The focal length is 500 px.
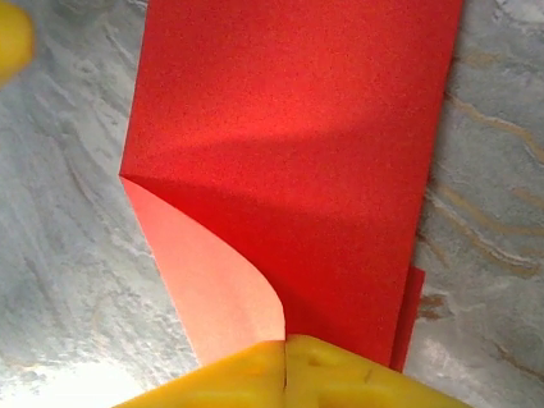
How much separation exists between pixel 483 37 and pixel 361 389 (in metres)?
0.070

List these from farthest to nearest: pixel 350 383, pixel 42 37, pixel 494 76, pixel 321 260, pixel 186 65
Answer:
pixel 42 37 → pixel 186 65 → pixel 321 260 → pixel 494 76 → pixel 350 383

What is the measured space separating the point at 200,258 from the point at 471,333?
0.078 meters

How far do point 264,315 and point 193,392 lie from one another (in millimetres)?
62

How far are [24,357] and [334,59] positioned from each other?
208mm

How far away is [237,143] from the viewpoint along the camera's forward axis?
13.7 cm

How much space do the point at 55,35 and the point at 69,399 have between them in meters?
0.151

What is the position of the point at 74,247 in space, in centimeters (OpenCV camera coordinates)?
(-7.9, 1.7, 20.2)

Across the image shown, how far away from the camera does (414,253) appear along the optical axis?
0.111 meters

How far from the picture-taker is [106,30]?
0.579 feet

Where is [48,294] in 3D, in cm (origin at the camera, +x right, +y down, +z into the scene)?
(-9.7, 3.9, 21.9)

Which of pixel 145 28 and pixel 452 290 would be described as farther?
pixel 145 28

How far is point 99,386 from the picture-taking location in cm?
19.8

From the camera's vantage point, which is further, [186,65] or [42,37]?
[42,37]

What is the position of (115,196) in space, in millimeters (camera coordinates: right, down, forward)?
(-56, -3, 181)

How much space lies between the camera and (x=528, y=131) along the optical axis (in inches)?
3.67

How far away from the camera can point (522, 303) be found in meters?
0.097

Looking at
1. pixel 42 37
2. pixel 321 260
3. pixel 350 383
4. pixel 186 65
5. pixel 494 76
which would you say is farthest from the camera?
pixel 42 37

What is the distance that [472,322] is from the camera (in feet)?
0.340

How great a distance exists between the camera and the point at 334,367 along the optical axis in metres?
0.080

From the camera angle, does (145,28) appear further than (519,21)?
Yes

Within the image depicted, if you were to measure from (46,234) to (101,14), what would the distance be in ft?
0.316

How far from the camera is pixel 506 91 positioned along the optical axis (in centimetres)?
9.5
